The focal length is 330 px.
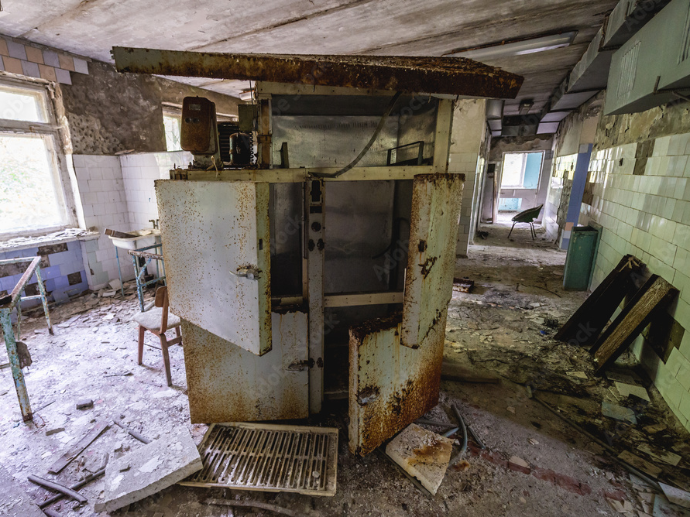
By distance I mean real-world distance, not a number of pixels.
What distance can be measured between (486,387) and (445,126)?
2.06m

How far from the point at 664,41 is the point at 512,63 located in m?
2.52

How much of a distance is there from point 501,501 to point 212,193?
2.17 m

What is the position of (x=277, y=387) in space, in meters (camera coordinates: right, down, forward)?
(-0.45, 0.84, 2.13)

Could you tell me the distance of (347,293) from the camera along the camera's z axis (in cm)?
211

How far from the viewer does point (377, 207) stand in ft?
9.13

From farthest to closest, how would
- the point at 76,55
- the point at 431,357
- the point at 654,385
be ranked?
the point at 76,55 → the point at 654,385 → the point at 431,357

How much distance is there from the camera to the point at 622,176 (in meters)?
3.97

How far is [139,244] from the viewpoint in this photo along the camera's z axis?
3794 mm

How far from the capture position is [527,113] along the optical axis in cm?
898

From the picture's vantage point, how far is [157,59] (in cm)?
129

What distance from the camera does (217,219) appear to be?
5.07 feet

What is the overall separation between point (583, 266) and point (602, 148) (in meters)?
1.72

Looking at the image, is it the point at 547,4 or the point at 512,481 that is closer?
the point at 512,481

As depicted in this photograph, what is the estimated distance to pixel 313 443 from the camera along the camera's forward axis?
202 cm

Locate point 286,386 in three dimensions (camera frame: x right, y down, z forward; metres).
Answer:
(-0.39, 0.84, 2.13)

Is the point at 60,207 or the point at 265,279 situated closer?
the point at 265,279

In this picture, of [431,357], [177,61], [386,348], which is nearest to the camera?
[177,61]

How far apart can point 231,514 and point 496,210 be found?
1106 centimetres

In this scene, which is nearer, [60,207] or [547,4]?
[547,4]

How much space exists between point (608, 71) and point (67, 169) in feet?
22.4

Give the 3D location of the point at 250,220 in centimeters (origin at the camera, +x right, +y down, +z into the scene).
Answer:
(-42, -16, 142)

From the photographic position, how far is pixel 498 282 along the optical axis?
17.0 ft
